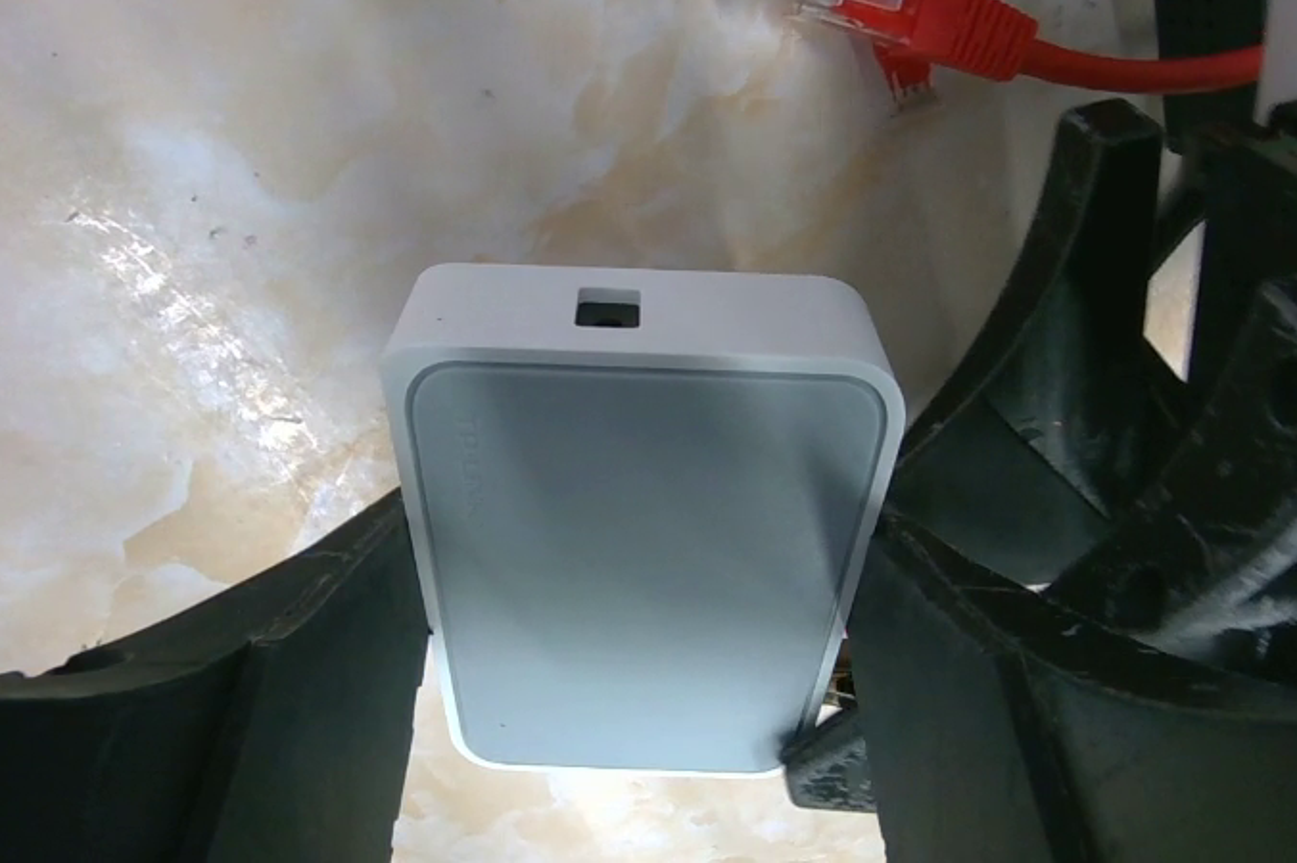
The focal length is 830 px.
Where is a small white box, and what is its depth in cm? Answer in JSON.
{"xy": [647, 417], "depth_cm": 10.9}
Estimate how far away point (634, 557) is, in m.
0.124
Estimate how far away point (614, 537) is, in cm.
12.2
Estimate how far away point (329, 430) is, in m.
0.174
